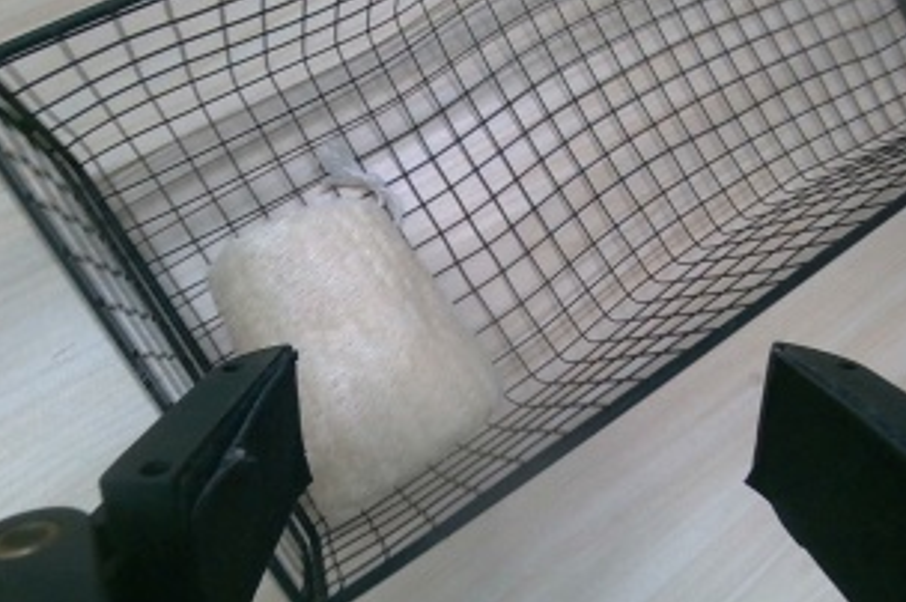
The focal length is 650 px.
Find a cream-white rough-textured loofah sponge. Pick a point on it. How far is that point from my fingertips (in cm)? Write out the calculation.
Where the fingertips would meet: pixel (523, 386), depth ≈ 11.4 cm
Cream-white rough-textured loofah sponge: pixel (359, 350), depth ≈ 16.6 cm
Forward = object depth - fingertip depth = 16.6 - 11.4 = 5.2 cm
Right of the fingertips ≈ -3.8 cm
Down from the fingertips ≈ -0.6 cm
Total distance = √(forward² + right² + down²) = √(5.2² + (-3.8)² + (-0.6)²) = 6.5 cm
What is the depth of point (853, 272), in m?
0.294
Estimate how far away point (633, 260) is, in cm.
26.4
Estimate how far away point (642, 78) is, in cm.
27.2
